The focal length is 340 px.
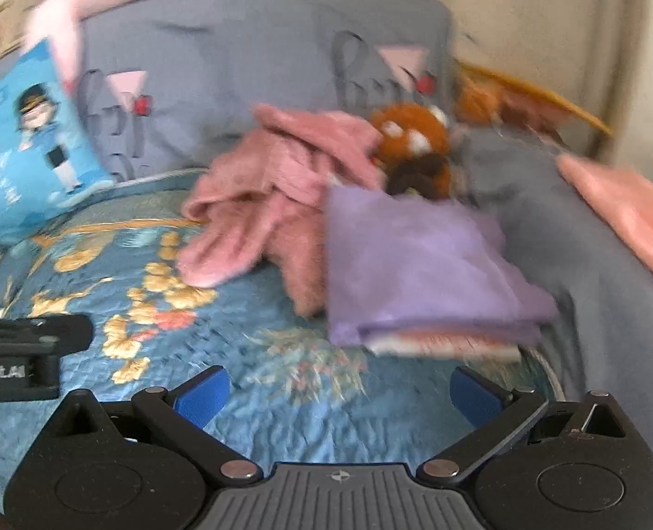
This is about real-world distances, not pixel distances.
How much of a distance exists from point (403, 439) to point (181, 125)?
0.692 metres

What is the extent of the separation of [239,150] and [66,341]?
1.539ft

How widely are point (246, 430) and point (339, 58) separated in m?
0.650

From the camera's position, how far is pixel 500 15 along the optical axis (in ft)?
2.196

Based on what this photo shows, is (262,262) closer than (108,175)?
Yes

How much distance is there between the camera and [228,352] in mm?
339

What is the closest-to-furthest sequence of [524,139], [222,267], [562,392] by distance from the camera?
[562,392]
[222,267]
[524,139]

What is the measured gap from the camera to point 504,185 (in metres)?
0.457

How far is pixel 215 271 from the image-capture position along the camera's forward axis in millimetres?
409

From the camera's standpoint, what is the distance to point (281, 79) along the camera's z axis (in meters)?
0.616

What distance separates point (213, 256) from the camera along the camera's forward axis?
1.363ft

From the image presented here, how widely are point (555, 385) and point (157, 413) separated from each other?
38.2 centimetres

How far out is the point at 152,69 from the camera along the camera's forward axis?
0.589 metres

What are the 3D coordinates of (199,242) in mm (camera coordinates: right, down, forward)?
(-169, -31, 440)

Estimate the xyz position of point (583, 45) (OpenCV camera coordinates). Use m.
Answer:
(0.753, -0.683, 0.655)

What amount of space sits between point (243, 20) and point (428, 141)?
44.4cm

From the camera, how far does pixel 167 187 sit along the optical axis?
2.157ft

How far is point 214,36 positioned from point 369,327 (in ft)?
2.103

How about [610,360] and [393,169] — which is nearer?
[610,360]

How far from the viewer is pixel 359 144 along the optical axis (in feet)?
1.695

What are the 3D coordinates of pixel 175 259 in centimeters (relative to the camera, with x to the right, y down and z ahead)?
(-21.7, -1.1, 46.5)

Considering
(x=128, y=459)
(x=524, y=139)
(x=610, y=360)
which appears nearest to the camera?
(x=128, y=459)

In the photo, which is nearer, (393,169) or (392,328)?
(392,328)
